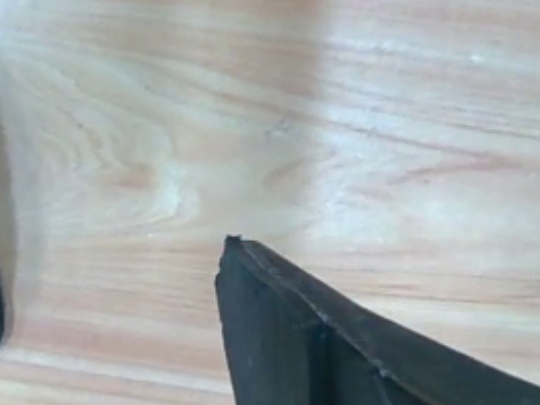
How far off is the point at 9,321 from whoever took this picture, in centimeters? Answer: 22.2 cm.
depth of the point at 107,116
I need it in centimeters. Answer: 20.5 cm.
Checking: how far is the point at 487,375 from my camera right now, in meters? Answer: 0.096 m.
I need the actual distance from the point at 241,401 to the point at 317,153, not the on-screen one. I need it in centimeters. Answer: 8.7 cm.
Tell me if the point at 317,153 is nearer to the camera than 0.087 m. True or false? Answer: False.
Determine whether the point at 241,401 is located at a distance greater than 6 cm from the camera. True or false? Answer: True.
